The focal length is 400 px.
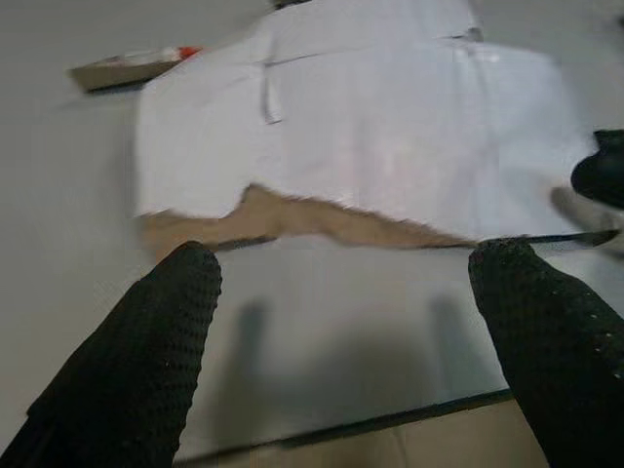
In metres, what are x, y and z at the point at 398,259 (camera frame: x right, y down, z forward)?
(0.039, 0.013, 0.187)

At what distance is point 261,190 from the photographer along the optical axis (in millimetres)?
183

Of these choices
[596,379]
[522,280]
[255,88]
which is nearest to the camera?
[596,379]

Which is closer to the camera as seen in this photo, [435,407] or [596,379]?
[596,379]

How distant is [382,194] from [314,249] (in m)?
0.042

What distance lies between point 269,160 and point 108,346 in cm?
13.7

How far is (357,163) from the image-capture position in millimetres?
182

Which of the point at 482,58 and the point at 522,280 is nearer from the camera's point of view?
the point at 522,280

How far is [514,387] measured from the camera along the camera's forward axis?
78mm

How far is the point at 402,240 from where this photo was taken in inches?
7.21

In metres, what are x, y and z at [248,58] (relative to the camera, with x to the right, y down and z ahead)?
(-0.035, -0.094, 0.214)

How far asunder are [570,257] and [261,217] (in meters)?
0.151

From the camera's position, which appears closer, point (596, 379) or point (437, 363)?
point (596, 379)

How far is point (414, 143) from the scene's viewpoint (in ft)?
0.610

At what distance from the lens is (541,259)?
0.084 metres

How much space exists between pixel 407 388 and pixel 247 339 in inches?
2.62

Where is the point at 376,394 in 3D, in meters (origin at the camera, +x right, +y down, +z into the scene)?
(0.024, 0.063, 0.154)

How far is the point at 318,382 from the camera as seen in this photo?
156 mm

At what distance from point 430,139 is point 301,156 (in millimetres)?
61

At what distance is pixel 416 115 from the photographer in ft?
0.630

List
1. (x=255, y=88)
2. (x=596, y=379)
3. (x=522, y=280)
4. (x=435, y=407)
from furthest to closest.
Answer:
(x=255, y=88) > (x=435, y=407) > (x=522, y=280) > (x=596, y=379)

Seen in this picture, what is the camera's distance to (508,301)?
0.269 feet

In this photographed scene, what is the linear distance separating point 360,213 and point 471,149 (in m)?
0.062
